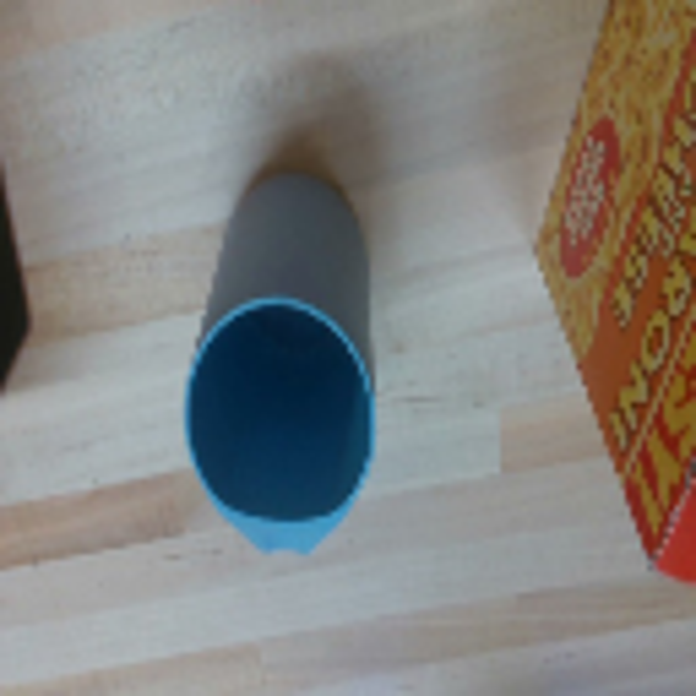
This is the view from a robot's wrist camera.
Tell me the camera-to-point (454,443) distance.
37 centimeters
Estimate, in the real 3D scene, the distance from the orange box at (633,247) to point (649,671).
31 centimeters
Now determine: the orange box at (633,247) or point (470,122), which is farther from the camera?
Point (470,122)
